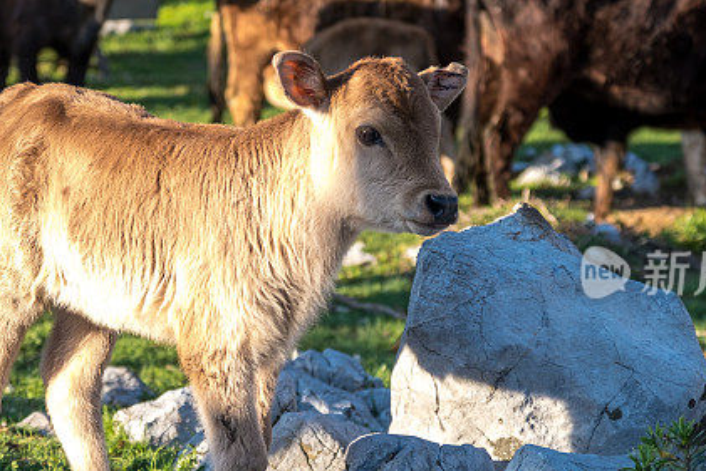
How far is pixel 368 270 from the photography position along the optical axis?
22196 millimetres

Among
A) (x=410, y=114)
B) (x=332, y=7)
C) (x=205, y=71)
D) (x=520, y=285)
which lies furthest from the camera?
(x=205, y=71)

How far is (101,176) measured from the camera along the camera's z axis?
1079 centimetres

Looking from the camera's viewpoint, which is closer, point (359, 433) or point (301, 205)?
point (301, 205)

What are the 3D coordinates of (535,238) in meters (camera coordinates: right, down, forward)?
(0.86, 0.02, 12.90)

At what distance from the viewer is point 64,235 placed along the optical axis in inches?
428

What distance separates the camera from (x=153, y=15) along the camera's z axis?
124 feet

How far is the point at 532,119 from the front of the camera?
26165 millimetres

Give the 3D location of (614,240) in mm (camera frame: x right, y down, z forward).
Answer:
(2191, 43, 22926)

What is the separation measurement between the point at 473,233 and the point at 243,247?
2.59 meters

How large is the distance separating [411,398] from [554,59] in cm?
1382

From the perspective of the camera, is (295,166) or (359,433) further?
(359,433)

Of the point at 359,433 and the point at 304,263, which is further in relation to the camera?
the point at 359,433

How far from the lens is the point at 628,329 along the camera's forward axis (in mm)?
12008

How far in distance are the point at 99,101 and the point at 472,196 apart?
15.6 metres

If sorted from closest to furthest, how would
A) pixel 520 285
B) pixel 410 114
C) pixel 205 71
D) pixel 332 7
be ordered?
pixel 410 114, pixel 520 285, pixel 332 7, pixel 205 71

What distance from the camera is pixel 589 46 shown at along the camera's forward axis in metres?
25.6

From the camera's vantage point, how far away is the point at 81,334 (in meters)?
11.5

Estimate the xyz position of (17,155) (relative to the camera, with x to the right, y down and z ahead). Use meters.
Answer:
(-1.38, -0.33, 11.21)

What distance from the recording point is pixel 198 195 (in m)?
10.5

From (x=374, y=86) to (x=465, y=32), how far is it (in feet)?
61.9

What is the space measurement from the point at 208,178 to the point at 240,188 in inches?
7.4

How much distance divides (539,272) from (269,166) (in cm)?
216
